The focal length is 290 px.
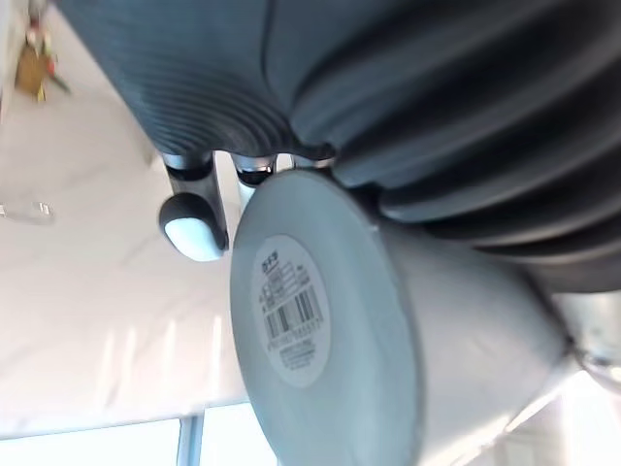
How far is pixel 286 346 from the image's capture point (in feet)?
0.335

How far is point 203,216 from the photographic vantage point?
111 millimetres

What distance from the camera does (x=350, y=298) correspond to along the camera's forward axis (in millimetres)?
76

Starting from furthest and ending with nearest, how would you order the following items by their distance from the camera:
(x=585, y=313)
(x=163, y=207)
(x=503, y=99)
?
(x=163, y=207) > (x=585, y=313) > (x=503, y=99)

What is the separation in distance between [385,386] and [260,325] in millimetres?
56

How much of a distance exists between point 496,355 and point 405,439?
0.030 m

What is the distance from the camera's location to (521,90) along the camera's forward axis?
4.8 centimetres

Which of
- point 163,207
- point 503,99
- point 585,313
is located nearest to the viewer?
point 503,99

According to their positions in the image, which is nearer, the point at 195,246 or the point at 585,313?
the point at 585,313

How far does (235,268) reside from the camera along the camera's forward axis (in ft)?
0.428

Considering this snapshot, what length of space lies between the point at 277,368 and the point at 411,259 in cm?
6.8

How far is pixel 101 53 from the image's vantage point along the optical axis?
62 mm

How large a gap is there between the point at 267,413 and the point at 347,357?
55 mm

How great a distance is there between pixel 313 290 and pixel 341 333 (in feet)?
0.047

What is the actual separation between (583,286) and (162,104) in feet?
0.349

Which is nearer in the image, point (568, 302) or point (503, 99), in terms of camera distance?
point (503, 99)

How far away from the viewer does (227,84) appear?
6.8 centimetres

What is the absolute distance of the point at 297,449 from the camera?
0.324ft

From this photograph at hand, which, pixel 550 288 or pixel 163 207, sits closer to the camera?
pixel 550 288

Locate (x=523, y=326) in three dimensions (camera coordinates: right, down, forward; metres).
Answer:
(0.053, 0.021, 0.077)

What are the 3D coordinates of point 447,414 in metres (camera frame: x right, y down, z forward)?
(0.030, 0.039, 0.069)

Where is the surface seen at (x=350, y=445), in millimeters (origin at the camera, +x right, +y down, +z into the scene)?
(9, 54, 81)

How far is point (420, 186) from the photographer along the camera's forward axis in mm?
63
